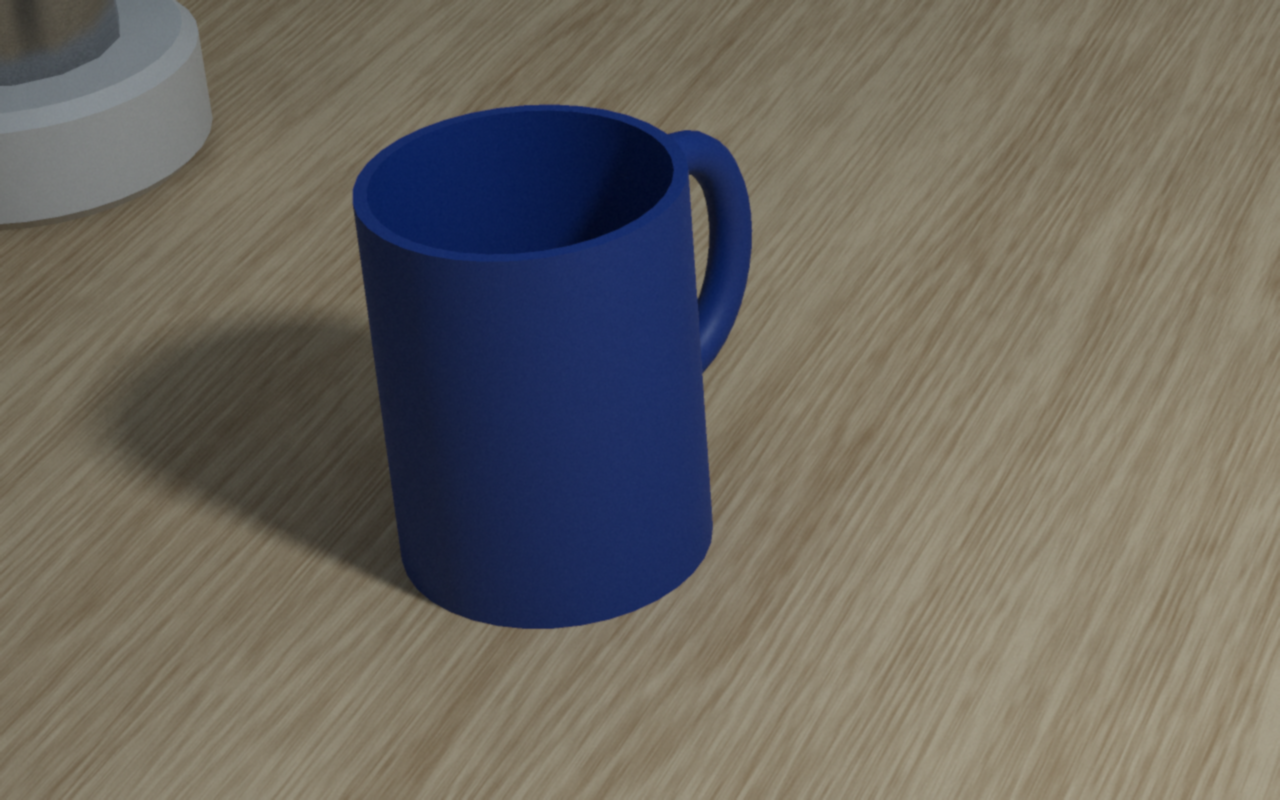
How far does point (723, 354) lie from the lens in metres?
0.717

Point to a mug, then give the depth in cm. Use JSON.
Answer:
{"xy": [548, 355], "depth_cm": 59.0}

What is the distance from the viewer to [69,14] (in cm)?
79.6

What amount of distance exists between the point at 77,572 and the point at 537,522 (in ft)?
0.377

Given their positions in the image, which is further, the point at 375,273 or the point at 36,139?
the point at 36,139

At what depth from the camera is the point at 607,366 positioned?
59.5 cm

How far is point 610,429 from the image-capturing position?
603mm

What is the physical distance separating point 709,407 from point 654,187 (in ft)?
0.279

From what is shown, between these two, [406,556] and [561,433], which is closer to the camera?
[561,433]

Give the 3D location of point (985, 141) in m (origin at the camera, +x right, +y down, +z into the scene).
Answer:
(0.095, -0.071, 0.804)

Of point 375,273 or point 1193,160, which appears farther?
point 1193,160

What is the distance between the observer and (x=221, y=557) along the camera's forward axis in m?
0.657

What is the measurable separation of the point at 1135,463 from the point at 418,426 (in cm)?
16.8

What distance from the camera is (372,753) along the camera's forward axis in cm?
59.3

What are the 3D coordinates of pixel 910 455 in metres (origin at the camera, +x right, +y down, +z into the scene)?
(0.062, 0.013, 0.673)

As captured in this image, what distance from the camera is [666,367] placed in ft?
1.992

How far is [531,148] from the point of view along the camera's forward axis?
640mm

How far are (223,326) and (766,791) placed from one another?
23.7 centimetres
